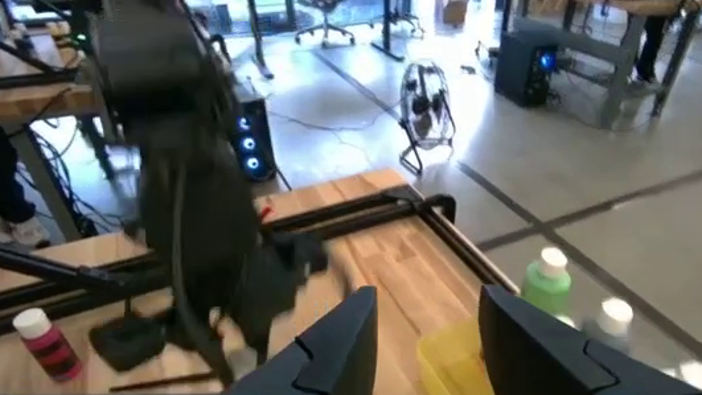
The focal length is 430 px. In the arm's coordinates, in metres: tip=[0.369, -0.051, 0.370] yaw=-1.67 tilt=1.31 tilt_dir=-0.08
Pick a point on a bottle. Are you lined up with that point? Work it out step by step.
Bottle: pixel (545, 289)
Spot straight below the gripper: below the image
Offset right in the image ~ 0.138 m
Offset up in the image ~ 0.267 m
Image right, in the arm's axes = (cos(yaw), sin(yaw)) = (cos(-1.67), sin(-1.67)) = (-0.099, -0.995)
Image up, in the arm's axes = (-sin(yaw), cos(yaw)) = (0.995, -0.099)
Move = offset right * image right + offset up * image up = 0.138 * (-0.099, -0.995) + 0.267 * (0.995, -0.099) = (0.252, -0.164) m
New position = tip + move = (0.369, -0.051) + (0.252, -0.164) = (0.621, -0.215) m
Length of the move = sqrt(0.252**2 + (-0.164)**2) = 0.301 m
Lined up (within 0.02 m)? 0.301 >= 0.02, so no
